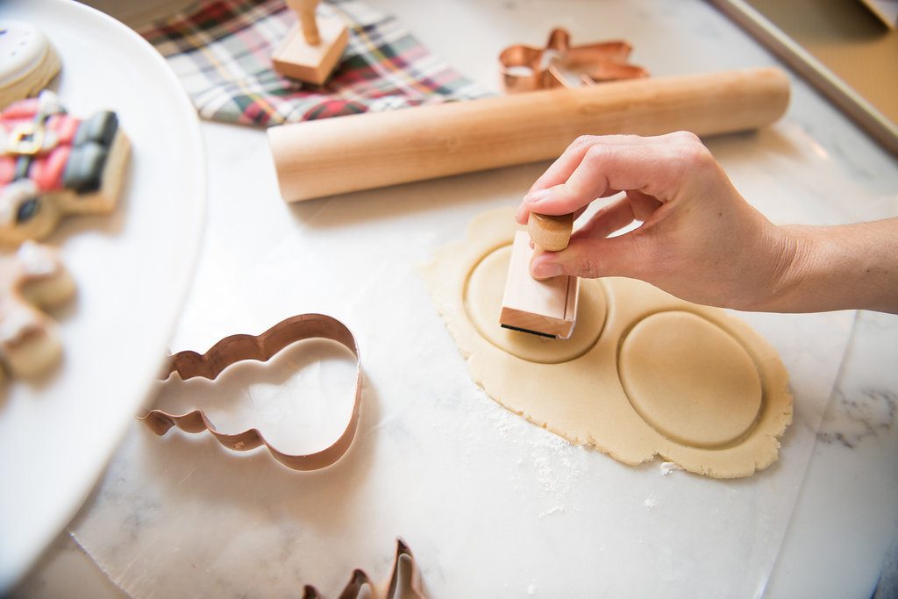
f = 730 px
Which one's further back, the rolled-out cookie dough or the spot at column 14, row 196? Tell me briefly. Farther: the rolled-out cookie dough
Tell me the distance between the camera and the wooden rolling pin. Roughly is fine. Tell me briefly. Roughly 45 centimeters from the viewpoint.
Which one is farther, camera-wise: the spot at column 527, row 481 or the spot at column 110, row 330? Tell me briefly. My answer is the spot at column 527, row 481.
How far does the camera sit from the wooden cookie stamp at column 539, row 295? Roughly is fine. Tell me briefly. Approximately 38 centimeters.
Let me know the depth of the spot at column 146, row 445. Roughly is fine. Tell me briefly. The depth is 37 centimeters.
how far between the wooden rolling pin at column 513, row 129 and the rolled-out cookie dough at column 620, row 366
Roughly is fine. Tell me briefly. Roughly 16 centimeters.
